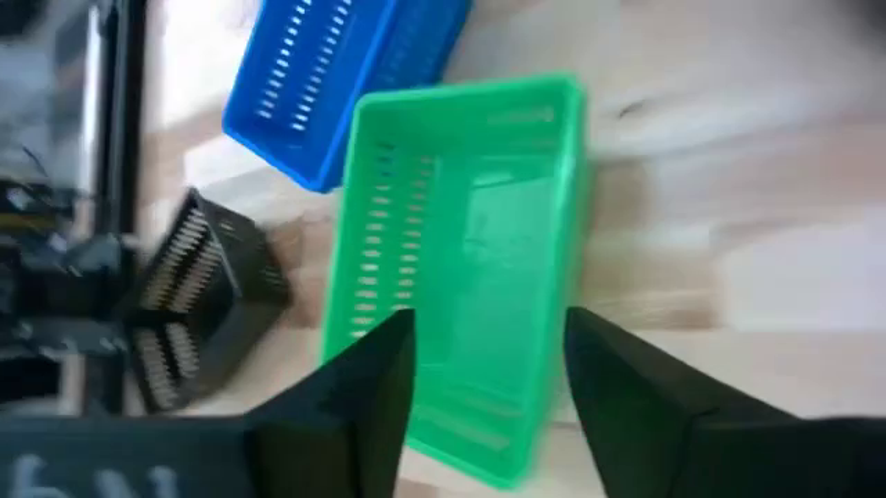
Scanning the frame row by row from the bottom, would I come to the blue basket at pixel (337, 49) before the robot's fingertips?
No.

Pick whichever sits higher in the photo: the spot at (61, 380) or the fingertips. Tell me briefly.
In the photo, the fingertips appear higher than the spot at (61, 380).

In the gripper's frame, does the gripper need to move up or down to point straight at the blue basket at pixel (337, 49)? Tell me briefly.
Shift up.

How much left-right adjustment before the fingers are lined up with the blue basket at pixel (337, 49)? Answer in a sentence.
The left/right displacement of the blue basket at pixel (337, 49) relative to the tool tip is 8.9 cm to the left.

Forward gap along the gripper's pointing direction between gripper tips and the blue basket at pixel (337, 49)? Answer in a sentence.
The forward offset of the blue basket at pixel (337, 49) from the gripper's fingertips along the tool axis is 25.2 cm.

